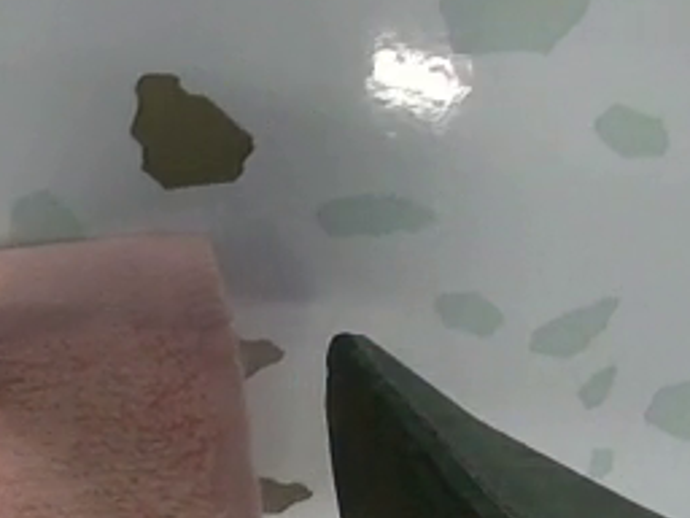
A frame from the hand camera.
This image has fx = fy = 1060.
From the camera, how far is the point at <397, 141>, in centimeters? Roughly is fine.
15 cm.
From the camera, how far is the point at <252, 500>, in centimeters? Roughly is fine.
16 cm.
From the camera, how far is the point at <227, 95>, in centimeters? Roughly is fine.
14 cm.
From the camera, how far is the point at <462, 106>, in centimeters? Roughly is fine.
15 cm.
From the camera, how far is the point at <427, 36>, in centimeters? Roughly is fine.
14 cm.
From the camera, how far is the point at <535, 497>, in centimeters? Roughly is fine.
9 cm.
